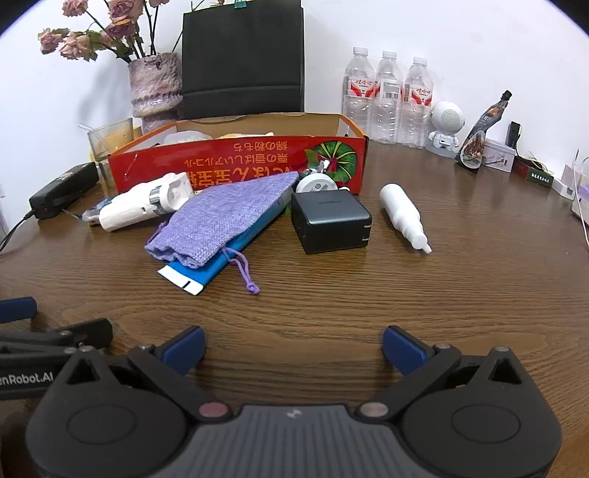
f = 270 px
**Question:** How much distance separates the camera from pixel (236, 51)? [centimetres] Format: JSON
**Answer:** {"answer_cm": 39.9}

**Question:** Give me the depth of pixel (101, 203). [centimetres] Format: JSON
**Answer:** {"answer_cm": 27.6}

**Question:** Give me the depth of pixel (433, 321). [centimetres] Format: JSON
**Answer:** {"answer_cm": 16.3}

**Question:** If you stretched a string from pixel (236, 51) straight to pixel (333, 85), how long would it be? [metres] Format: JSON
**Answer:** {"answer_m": 0.233}

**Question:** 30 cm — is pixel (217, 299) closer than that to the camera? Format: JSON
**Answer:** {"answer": true}

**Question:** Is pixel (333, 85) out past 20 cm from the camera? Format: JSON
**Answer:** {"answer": true}

